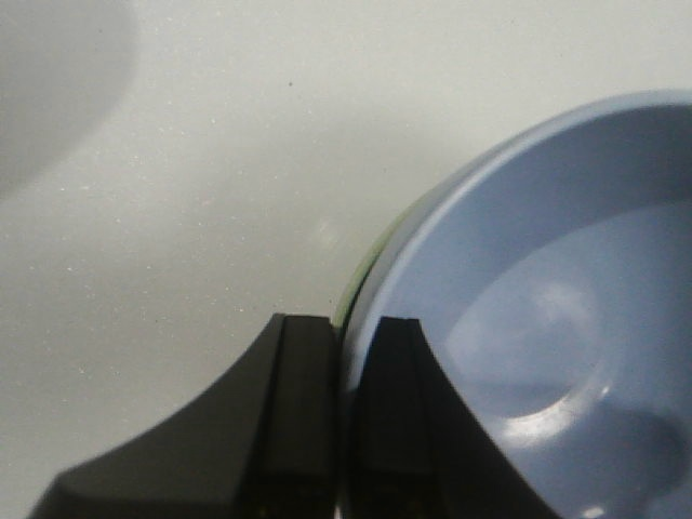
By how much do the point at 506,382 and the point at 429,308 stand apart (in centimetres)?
3.6

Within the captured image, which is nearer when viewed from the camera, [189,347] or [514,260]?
[514,260]

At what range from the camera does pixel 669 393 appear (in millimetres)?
159

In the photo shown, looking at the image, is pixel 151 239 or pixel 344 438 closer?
pixel 344 438

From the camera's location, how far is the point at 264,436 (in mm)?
77

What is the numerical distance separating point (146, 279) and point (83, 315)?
2.3cm

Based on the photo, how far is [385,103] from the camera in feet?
0.638

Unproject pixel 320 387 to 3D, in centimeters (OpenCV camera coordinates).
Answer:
(-0.4, 2.6, 9.0)

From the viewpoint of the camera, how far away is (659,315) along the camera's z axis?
0.157m

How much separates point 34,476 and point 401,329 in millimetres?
148

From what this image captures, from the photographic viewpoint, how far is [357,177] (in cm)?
19.3

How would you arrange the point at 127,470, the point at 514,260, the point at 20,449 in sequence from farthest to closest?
1. the point at 20,449
2. the point at 514,260
3. the point at 127,470

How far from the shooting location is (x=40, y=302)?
0.586 ft

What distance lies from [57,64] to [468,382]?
0.167 meters

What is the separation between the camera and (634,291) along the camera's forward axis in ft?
0.511

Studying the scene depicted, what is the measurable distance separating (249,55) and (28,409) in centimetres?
14.1

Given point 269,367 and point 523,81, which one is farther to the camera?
point 523,81

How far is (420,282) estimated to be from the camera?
0.138m

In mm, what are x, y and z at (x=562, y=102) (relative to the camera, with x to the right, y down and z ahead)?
(83, -51, 204)

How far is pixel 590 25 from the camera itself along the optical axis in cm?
20.6

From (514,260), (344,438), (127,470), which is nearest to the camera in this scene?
(127,470)

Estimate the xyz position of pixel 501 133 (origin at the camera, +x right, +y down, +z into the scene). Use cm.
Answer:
(5.8, -3.8, 20.1)

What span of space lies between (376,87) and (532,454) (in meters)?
0.132
